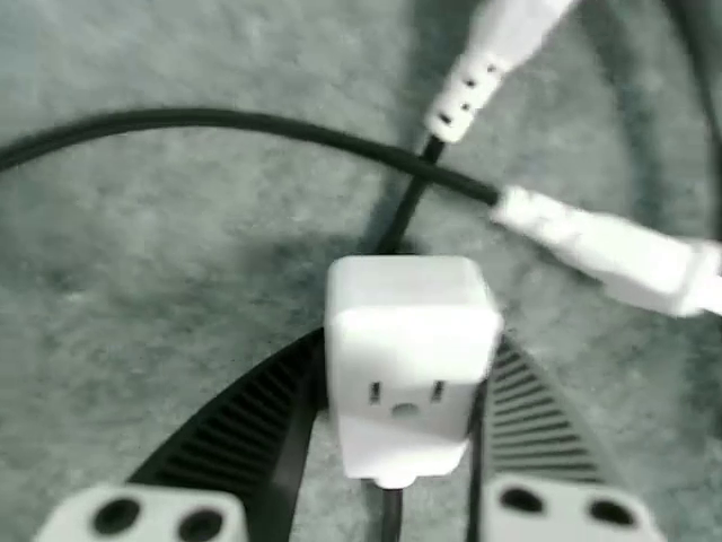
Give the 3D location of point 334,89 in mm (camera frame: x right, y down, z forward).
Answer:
(-5, -33, 93)

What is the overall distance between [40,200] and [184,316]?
0.120 ft

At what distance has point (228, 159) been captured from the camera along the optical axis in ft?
0.32

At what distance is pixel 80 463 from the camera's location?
0.13 metres

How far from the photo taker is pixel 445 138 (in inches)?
3.59

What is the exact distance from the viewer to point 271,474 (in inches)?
3.41

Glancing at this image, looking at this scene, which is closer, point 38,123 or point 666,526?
point 38,123

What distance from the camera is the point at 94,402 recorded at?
4.83 inches

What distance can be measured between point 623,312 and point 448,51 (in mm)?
65

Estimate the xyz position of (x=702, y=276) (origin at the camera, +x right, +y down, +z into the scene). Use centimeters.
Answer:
(6.0, 0.1, 9.0)

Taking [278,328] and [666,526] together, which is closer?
[278,328]

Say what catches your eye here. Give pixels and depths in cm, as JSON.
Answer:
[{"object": "white socket block", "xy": [413, 328], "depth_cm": 8.7}]

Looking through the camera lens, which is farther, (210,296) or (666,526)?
(666,526)

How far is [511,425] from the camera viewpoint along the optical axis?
0.09m

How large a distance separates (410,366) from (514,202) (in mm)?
35

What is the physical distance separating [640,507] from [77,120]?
0.11 metres

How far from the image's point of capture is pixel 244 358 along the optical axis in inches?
4.59

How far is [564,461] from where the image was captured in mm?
82
